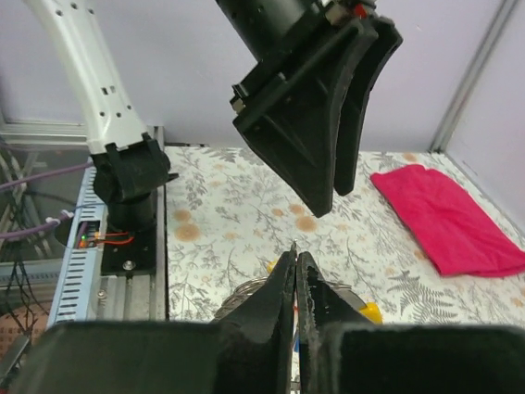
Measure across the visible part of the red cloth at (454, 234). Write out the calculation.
Physical size ≈ 30.0 cm
Endpoints: (389, 172), (500, 278)
Apparent size = √((500 − 389)² + (278 − 172)²) = 153 px
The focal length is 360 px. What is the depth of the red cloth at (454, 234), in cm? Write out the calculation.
Depth = focal length × physical size ÷ apparent size = 360 × 30.0 ÷ 153 = 70.6 cm
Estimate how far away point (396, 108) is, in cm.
91.5
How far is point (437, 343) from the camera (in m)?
0.03
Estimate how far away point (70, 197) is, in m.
0.59
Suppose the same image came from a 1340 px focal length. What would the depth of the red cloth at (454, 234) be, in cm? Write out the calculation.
Depth = focal length × physical size ÷ apparent size = 1340 × 30.0 ÷ 153 = 262.7 cm
